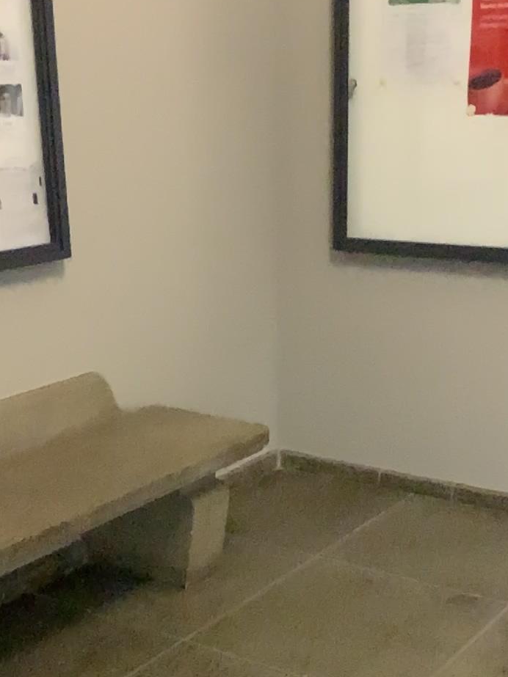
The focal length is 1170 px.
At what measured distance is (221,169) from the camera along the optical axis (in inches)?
165

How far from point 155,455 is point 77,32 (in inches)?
48.3

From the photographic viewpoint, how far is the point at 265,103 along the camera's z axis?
4266 millimetres

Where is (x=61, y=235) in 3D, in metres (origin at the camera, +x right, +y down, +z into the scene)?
(-0.56, -0.29, 3.46)

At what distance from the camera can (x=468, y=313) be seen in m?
4.03

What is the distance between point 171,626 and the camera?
10.6ft

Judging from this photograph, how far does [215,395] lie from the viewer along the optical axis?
14.1ft

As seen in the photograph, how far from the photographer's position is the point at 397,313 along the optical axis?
4.20 meters

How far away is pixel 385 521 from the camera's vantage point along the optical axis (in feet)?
13.0

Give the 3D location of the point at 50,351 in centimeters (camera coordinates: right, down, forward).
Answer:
(-61, 4, 355)

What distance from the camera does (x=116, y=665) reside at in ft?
9.93

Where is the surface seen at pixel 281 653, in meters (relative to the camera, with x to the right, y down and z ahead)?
(0.07, 0.85, 3.07)

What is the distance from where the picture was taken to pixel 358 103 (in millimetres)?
4127
